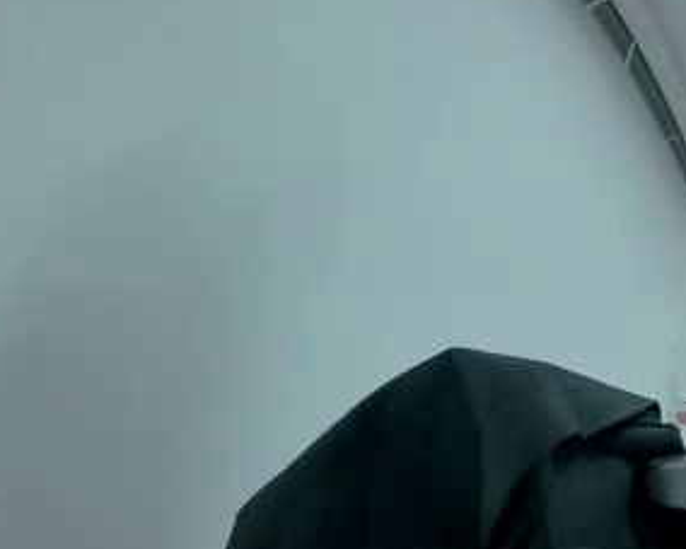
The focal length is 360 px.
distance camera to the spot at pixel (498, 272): 59.6 cm.
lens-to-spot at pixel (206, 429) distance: 35.5 cm.
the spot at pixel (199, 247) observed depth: 39.6 cm.
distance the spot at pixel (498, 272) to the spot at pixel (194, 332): 46.4 cm.
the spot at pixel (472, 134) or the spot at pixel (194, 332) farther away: The spot at pixel (472, 134).
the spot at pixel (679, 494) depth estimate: 8.9 cm.
